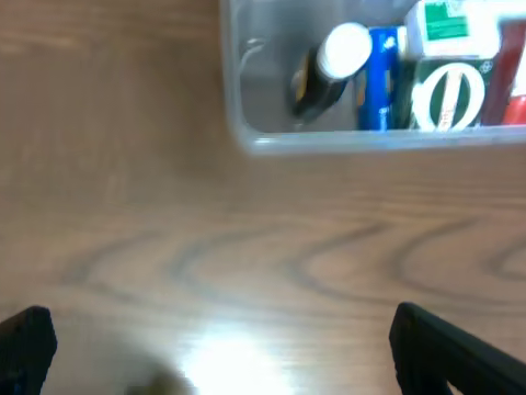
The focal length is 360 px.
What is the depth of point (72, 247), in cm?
33.4
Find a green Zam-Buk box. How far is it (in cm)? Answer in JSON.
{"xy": [444, 83], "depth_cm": 27.2}
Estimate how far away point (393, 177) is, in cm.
33.9
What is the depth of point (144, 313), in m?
0.330
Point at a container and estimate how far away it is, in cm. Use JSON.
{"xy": [273, 29], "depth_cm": 34.8}
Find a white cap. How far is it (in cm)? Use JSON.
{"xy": [346, 47], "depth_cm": 22.7}
